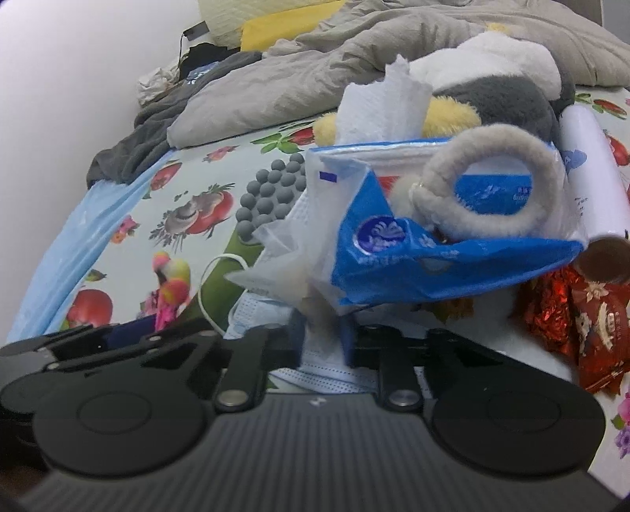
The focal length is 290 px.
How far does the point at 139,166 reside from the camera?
0.526 meters

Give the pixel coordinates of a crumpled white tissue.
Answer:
(284, 260)

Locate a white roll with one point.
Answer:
[591,185]

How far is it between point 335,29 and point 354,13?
0.180 meters

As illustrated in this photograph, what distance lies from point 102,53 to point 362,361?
1878 mm

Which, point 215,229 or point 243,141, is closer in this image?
point 215,229

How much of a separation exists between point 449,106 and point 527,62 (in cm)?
17.7

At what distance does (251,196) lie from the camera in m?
0.236

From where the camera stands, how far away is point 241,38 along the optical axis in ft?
4.436

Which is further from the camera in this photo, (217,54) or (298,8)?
(217,54)

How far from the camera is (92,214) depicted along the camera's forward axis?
0.490m

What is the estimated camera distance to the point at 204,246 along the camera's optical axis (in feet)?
0.941

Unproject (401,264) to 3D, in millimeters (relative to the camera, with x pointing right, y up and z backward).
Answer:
(28, -7, -98)

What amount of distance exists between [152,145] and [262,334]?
637mm

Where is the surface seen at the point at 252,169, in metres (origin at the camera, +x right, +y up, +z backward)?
(-0.084, 0.092, -0.349)

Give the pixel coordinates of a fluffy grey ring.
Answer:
(488, 138)

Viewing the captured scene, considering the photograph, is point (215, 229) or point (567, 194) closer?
point (567, 194)

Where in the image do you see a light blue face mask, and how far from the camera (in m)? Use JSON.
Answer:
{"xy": [327, 370], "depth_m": 0.158}

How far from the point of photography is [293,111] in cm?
41.7

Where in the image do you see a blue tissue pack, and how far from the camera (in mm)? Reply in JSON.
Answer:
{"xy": [414, 252], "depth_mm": 93}

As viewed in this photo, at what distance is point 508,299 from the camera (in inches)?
6.27

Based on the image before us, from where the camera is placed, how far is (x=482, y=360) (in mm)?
69
